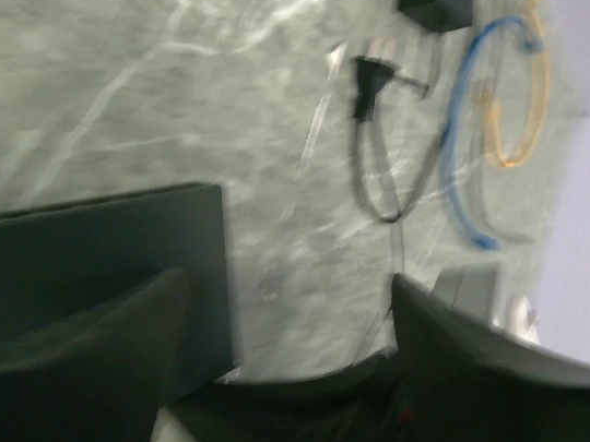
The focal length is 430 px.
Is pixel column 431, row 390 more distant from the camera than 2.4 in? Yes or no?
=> yes
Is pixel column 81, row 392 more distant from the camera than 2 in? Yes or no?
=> yes
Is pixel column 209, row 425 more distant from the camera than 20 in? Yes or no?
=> no
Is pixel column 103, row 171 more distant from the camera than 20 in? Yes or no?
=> no
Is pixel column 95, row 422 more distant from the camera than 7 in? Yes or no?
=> no
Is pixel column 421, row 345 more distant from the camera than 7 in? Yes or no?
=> no
